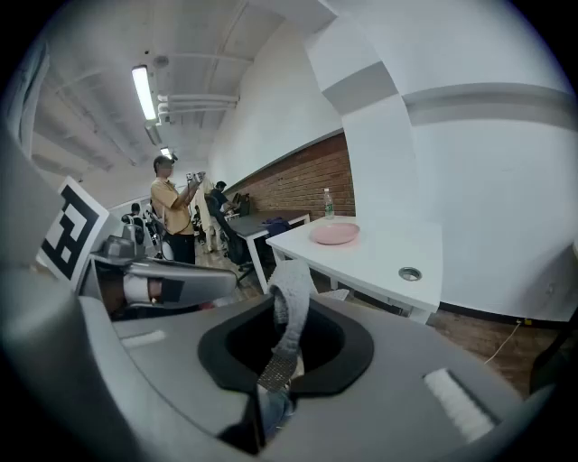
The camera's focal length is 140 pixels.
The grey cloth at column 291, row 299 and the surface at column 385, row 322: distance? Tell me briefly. Roughly 56 millimetres.
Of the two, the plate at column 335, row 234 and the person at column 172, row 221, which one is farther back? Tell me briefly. That's the person.
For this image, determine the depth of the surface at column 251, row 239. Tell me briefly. Estimated at 1129 millimetres.
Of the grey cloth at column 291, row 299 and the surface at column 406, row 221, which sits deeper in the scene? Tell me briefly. It would be the surface at column 406, row 221.
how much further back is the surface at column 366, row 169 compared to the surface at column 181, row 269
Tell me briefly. It's 663 millimetres farther away.
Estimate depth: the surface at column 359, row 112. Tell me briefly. About 648 millimetres from the camera.
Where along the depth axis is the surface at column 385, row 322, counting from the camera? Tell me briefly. Roughly 53 millimetres.
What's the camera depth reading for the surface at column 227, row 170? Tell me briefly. Close to 3055 millimetres.
